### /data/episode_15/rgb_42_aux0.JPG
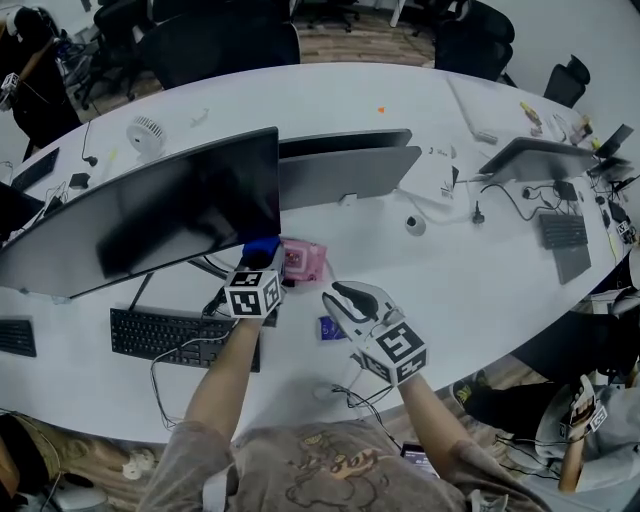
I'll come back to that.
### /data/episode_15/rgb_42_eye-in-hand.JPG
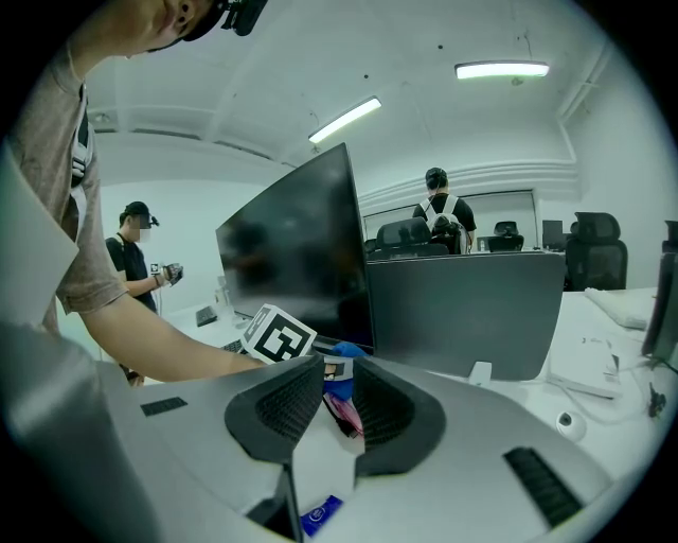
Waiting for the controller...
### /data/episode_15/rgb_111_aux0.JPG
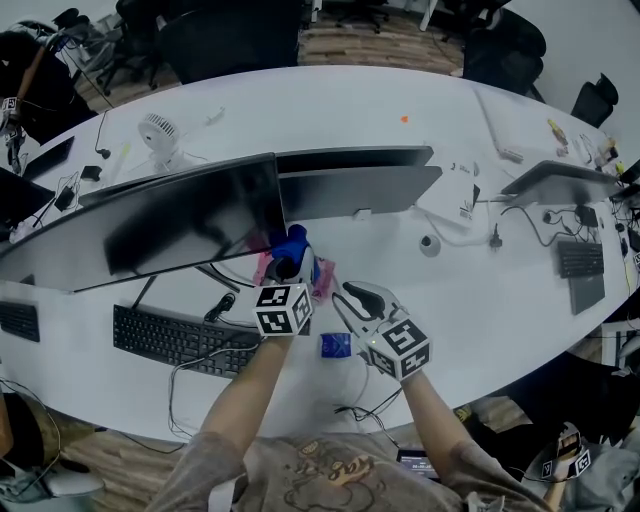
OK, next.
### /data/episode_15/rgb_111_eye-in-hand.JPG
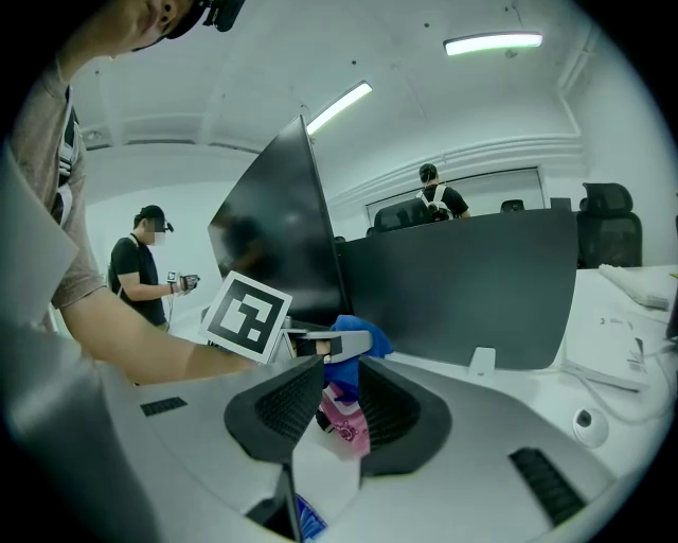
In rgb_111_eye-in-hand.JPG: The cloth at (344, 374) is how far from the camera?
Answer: The camera is 0.176 m from the cloth at (344, 374).
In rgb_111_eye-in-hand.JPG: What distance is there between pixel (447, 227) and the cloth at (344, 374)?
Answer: The distance is about 0.237 m.
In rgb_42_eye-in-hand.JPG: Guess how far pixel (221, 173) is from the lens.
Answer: Its depth is about 2.045 m.
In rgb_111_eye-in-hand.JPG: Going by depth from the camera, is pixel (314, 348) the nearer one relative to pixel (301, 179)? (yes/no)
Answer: yes
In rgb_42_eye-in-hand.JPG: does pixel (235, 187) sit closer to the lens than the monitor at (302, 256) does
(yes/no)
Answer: no
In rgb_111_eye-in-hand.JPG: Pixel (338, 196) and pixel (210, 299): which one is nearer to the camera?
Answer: That would be pixel (210, 299).
